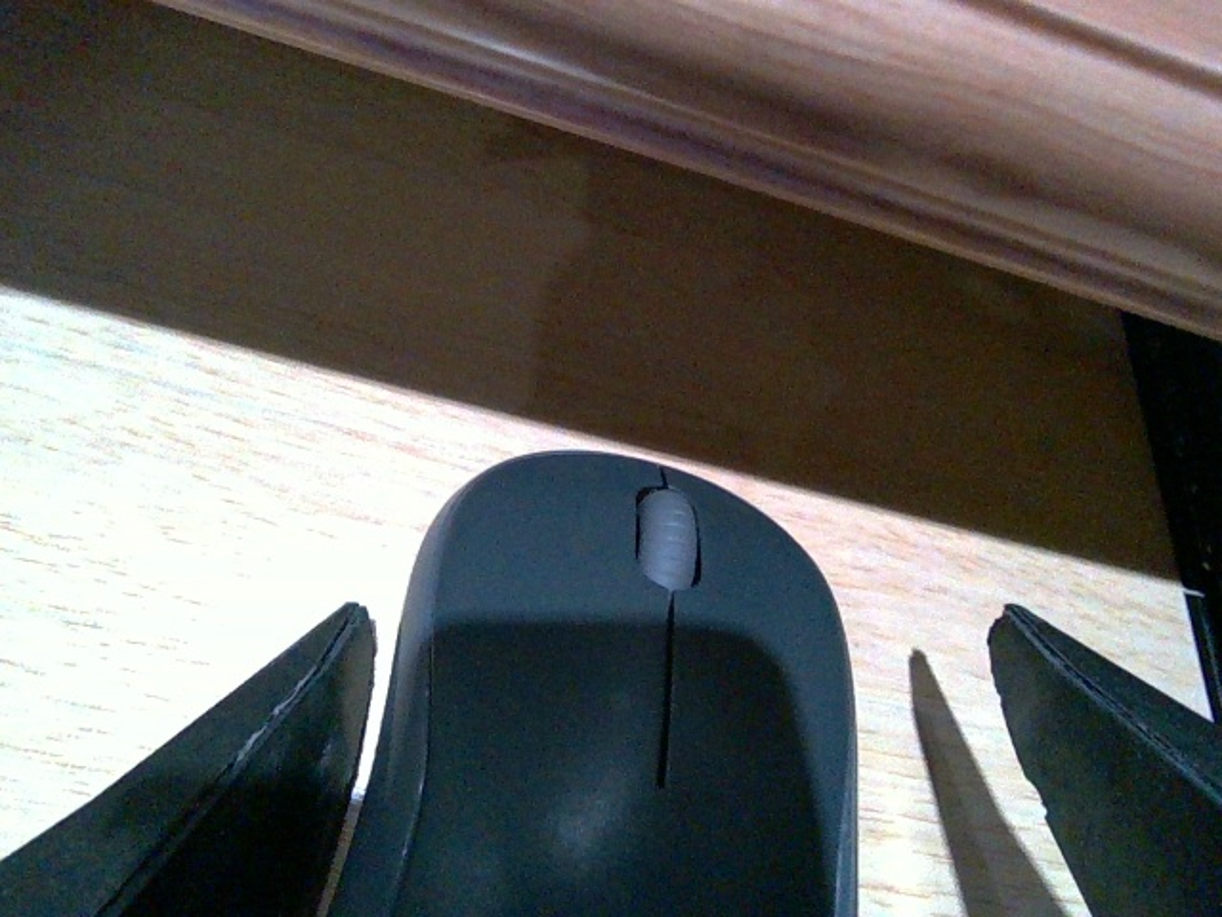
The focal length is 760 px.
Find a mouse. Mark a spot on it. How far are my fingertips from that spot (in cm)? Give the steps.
Where the fingertips would meet: pixel (671, 639), depth ≈ 10.0 cm
Mouse: pixel (611, 726), depth ≈ 8.3 cm
Ahead = object depth - fingertip depth = 8.3 - 10.0 = -1.7 cm
Right of the fingertips ≈ -0.8 cm
Down from the fingertips ≈ 0.6 cm
Distance = √(ahead² + right² + down²) = √((-1.7)² + (-0.8)² + 0.6²) = 2.0 cm
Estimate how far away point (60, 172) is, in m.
0.132
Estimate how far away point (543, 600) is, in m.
0.090
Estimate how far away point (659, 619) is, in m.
0.091
